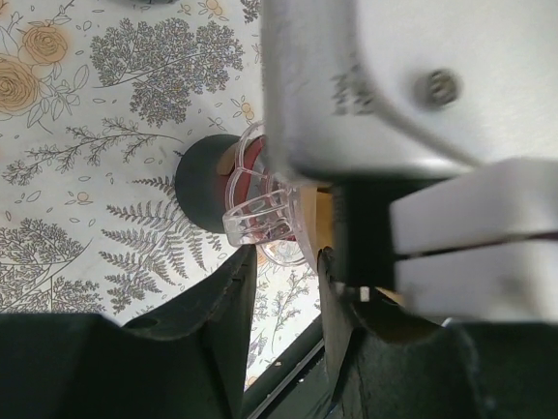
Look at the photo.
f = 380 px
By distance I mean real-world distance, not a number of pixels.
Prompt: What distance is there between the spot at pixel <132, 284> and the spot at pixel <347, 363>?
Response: about 11 inches

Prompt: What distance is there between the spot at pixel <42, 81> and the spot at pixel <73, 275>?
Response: about 6 inches

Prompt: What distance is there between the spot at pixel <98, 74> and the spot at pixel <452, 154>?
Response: about 12 inches

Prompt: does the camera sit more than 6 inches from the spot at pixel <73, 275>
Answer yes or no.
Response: yes

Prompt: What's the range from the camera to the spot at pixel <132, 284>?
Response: about 13 inches

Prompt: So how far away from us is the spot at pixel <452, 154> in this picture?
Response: about 2 inches

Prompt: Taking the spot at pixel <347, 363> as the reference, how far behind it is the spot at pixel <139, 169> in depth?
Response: about 10 inches

